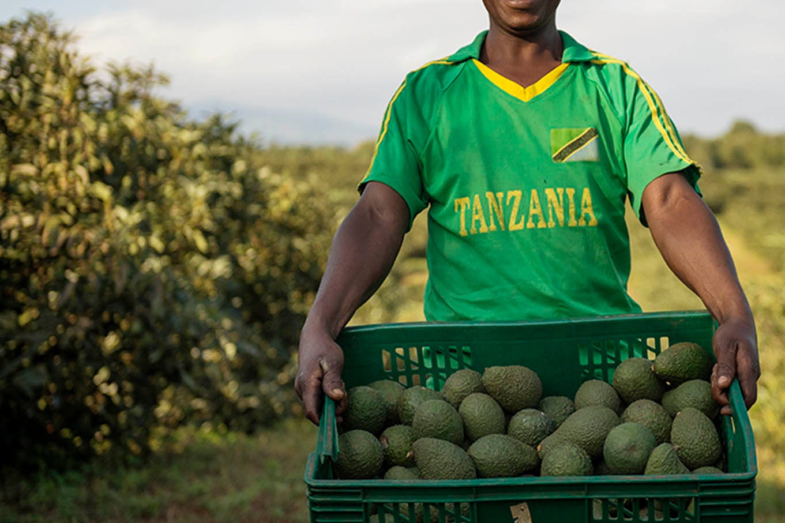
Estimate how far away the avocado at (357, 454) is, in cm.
192.5
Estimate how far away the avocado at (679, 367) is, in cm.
217.8
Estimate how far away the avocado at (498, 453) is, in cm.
202.0
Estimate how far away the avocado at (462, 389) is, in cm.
220.1
